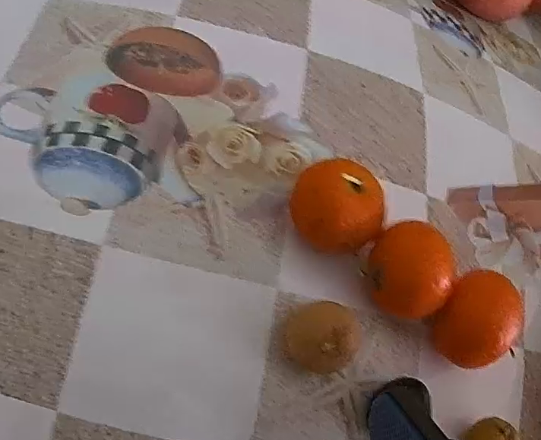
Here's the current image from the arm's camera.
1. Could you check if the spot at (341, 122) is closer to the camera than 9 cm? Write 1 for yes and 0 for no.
0
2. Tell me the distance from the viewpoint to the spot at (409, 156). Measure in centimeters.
22 cm
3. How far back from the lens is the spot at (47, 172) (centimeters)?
16 cm
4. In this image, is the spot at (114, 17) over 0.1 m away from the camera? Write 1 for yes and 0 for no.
1
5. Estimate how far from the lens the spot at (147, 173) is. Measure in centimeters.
18 cm
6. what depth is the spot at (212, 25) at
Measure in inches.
8 in
